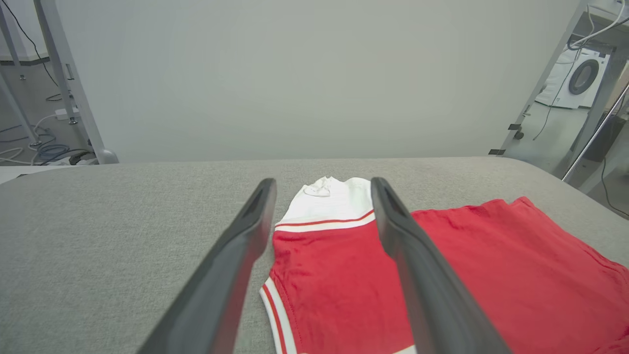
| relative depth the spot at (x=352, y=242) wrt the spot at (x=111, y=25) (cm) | -18.7 |
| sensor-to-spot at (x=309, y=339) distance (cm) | 19.1 |
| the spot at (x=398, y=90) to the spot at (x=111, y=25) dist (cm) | 66.0 |
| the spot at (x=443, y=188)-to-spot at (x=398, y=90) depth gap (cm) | 22.0 |
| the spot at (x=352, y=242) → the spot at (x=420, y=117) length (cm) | 53.4 |
